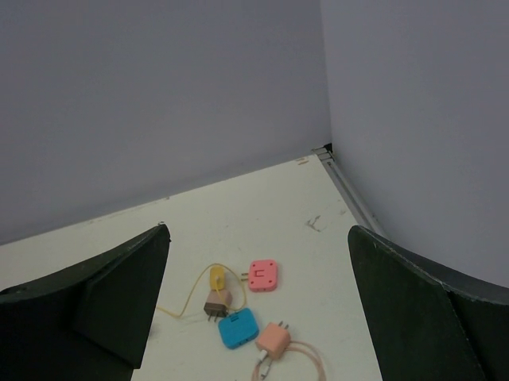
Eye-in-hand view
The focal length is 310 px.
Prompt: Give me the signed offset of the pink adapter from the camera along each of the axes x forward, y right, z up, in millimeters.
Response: 611, 7, -157

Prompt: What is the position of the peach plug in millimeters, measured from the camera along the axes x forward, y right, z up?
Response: 496, 25, -233

